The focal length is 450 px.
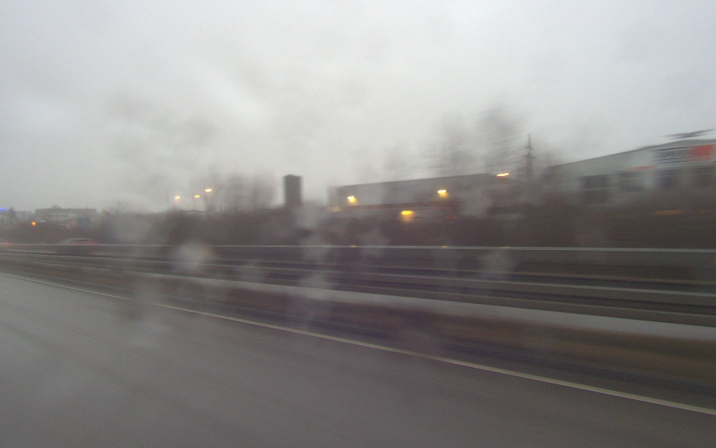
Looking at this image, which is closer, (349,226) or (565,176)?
(565,176)

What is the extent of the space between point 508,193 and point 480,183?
12.7 feet

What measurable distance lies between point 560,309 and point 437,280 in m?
1.69

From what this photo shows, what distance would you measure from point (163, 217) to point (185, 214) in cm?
1095

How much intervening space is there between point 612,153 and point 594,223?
120 ft

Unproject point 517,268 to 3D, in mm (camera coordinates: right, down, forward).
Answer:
(2185, 597, 6225)

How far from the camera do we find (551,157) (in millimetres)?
24417

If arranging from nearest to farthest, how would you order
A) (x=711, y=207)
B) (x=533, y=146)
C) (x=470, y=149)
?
1. (x=711, y=207)
2. (x=533, y=146)
3. (x=470, y=149)

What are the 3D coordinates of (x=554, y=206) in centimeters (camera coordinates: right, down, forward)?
(937, -80, 2180)

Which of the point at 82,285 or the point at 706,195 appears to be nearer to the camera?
the point at 82,285

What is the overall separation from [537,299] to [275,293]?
673 cm

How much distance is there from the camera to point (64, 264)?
52.8 ft

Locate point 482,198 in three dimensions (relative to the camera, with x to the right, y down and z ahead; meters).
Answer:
(6.02, -1.20, 22.04)

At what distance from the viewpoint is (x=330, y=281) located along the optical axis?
7.74 m

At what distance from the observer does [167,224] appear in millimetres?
43119

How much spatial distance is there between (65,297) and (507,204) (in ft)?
57.6

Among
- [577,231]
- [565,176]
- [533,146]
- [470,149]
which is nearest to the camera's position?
[577,231]

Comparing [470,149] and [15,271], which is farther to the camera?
[470,149]

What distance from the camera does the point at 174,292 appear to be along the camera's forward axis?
35.4ft

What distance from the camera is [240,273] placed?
9.41 metres

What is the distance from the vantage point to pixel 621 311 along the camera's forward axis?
494cm

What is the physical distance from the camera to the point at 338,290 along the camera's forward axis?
773cm

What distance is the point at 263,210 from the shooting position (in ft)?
102
